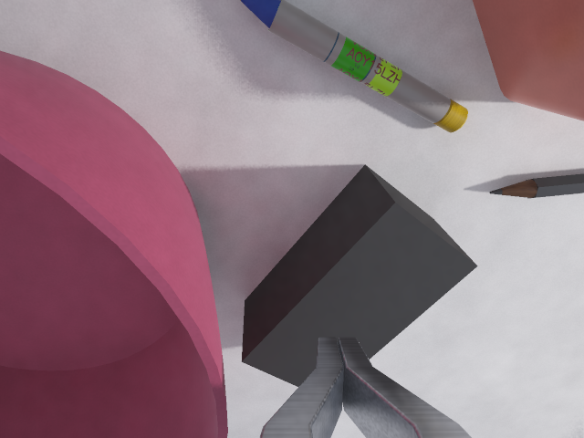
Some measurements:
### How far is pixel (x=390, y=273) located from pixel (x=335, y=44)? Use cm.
8.8 cm.

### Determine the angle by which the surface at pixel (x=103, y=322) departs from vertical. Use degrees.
90 deg.

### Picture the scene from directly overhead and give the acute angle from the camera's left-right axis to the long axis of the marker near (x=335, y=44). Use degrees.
27 deg.

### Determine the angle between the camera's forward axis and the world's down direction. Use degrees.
28 deg.

